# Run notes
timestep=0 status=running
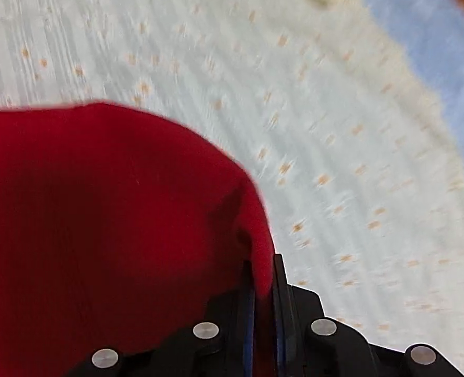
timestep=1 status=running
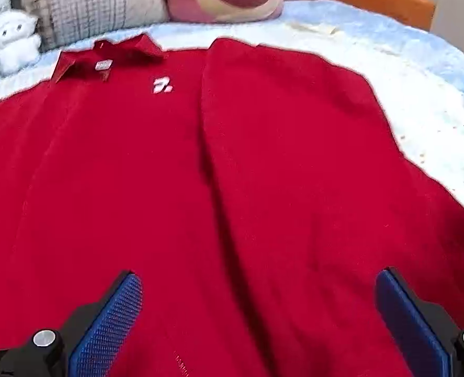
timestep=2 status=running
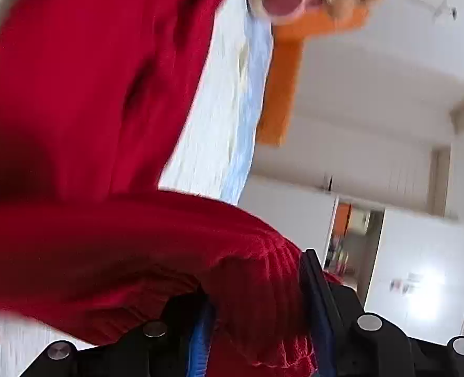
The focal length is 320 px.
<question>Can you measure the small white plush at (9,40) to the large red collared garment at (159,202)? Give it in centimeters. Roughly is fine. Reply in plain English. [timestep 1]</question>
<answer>Straight line: 61 cm.</answer>
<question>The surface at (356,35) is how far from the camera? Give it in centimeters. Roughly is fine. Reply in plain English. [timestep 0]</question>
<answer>Roughly 26 cm from the viewpoint.</answer>
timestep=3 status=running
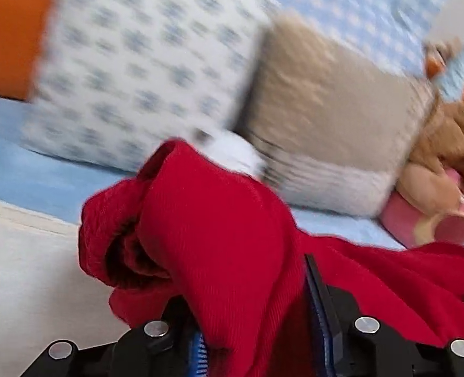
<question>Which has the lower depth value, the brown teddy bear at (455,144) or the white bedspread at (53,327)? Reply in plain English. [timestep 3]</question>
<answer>The white bedspread is closer.</answer>
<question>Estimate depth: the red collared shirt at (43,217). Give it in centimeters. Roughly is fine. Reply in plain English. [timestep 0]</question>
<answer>14 cm.</answer>
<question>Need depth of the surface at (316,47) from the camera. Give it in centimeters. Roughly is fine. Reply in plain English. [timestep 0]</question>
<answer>24 cm from the camera.</answer>
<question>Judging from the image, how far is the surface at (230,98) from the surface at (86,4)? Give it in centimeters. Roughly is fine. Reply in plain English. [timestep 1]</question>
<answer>Roughly 52 cm.</answer>
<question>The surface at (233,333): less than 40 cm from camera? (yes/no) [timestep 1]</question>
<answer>yes</answer>
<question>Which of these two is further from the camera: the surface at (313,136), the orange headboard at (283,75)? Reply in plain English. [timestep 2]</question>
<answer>The surface at (313,136) is more distant.</answer>
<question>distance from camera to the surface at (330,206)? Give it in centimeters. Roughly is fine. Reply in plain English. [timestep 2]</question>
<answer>That's 194 cm.</answer>
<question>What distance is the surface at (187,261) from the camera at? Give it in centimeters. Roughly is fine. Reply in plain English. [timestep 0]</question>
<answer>I'd say 15 cm.</answer>
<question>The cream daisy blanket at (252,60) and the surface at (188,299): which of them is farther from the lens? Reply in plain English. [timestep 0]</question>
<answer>The cream daisy blanket at (252,60) is further away.</answer>
